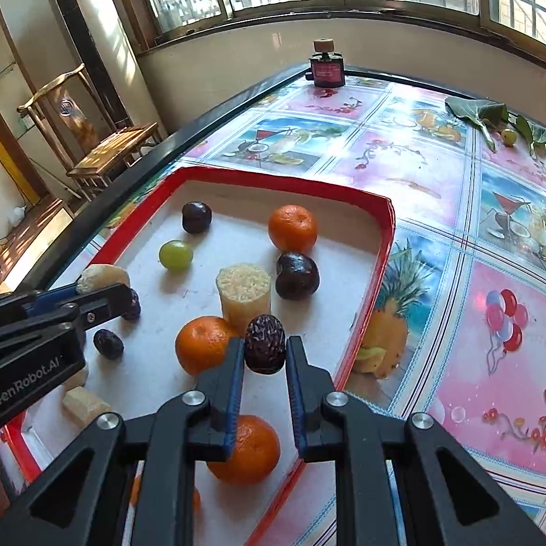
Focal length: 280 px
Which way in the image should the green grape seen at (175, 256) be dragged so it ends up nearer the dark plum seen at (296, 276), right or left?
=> Right
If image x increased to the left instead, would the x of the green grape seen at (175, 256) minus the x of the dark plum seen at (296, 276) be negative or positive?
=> Positive
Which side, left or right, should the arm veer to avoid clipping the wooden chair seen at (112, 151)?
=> Right
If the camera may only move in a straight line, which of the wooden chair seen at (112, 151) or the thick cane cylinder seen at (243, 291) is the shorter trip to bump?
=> The thick cane cylinder
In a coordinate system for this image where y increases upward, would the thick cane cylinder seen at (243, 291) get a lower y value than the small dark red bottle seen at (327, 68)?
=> Yes
